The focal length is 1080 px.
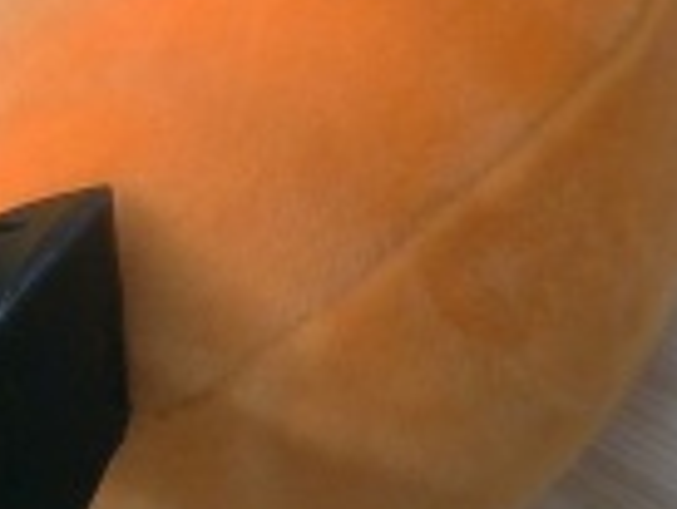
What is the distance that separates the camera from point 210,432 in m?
0.10

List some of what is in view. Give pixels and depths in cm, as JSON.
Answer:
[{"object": "plush toy", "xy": [298, 81], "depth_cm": 9.3}]

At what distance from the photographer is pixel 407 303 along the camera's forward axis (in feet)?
0.30

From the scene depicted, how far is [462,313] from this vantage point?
3.74 inches

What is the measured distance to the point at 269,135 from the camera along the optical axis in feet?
0.30

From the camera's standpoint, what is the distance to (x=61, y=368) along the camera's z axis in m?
0.08

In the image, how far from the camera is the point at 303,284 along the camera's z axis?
92 mm

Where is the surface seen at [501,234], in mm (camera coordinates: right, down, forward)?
(14, -2, 94)

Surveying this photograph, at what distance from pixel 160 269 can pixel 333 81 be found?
0.073ft

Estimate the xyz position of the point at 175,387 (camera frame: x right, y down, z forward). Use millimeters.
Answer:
(-14, 12, 95)

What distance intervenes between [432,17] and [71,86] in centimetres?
3.3

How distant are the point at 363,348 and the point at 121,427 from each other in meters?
0.02

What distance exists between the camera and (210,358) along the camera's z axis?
94 mm

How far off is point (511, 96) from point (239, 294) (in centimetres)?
2.9

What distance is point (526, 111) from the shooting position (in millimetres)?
93
